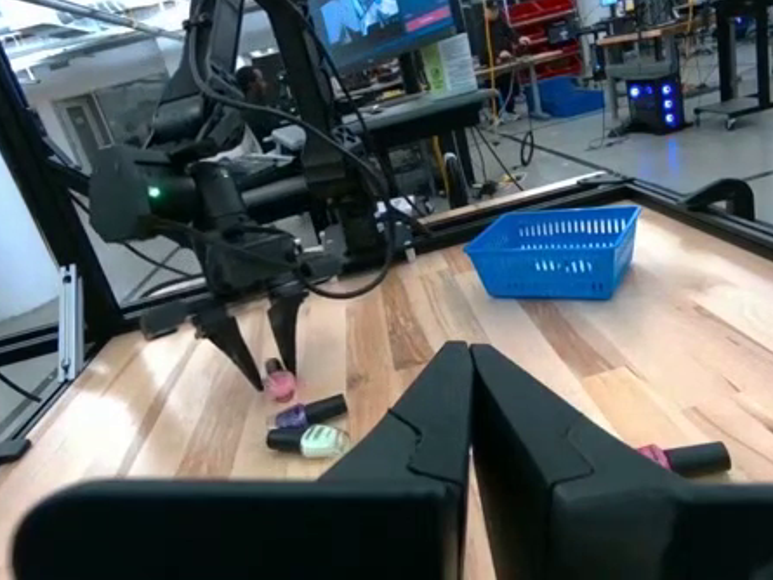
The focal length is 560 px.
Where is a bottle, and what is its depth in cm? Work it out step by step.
Location: (317, 441)
Edges: (266, 441), (348, 441)
Size in the image = 348 - 266 = 82 px
True size ≈ 6.3 cm
Distance = focal length × true size / size in the image = 560 × 6.3 / 82 = 43.0 cm
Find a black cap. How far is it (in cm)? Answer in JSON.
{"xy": [323, 408], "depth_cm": 44.0}
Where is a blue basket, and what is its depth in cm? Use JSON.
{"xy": [548, 252], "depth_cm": 52.0}
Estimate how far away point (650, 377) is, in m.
0.396
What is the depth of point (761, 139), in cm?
390.5
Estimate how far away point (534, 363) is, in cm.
44.6
